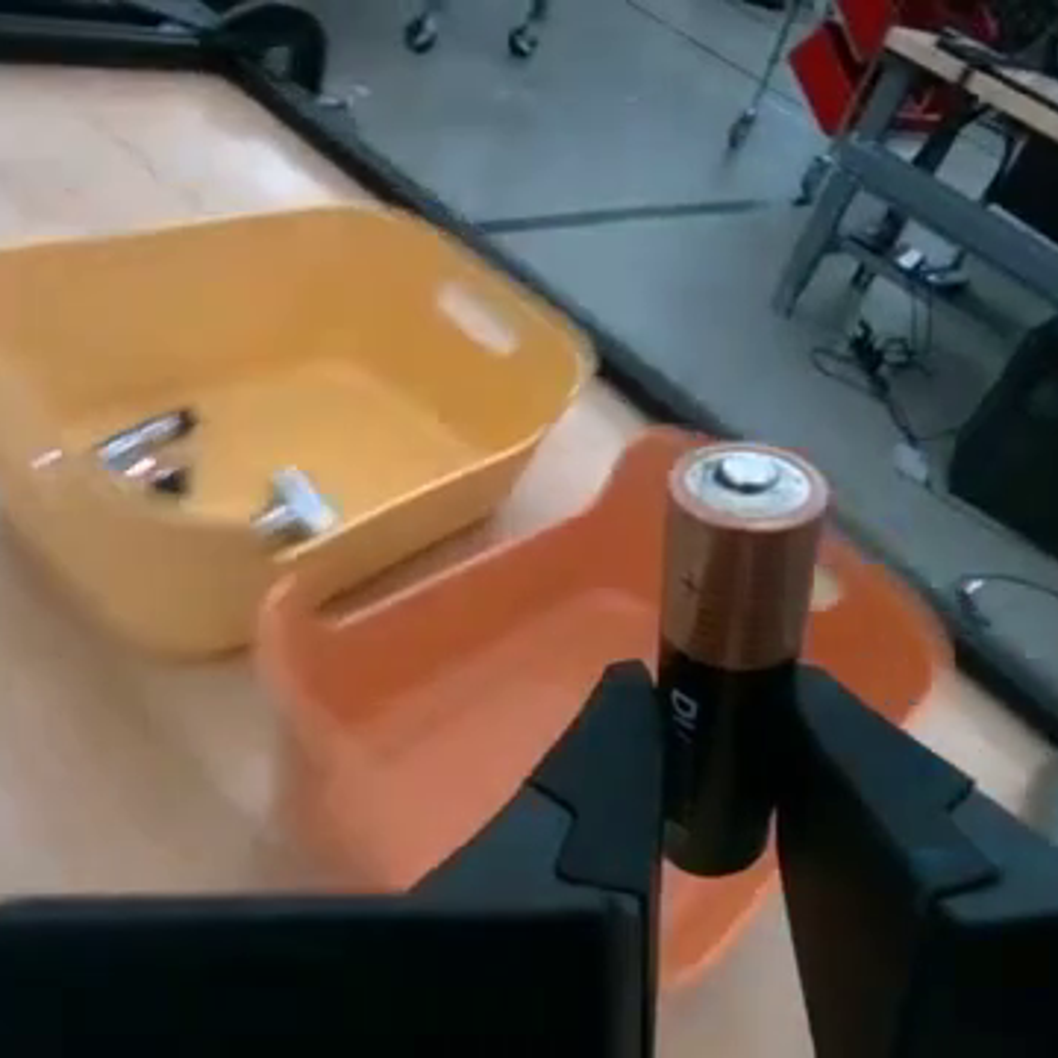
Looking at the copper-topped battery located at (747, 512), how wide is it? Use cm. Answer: 1.3 centimeters
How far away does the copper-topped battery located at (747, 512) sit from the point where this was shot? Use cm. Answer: 7.8 centimeters
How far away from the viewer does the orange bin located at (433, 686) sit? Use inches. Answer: 13.0 inches
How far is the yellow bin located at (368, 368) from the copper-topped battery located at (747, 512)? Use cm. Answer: 39.7 centimeters
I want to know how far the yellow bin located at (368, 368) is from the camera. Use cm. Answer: 44.5 centimeters
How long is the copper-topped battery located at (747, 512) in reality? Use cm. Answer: 2.0 centimeters
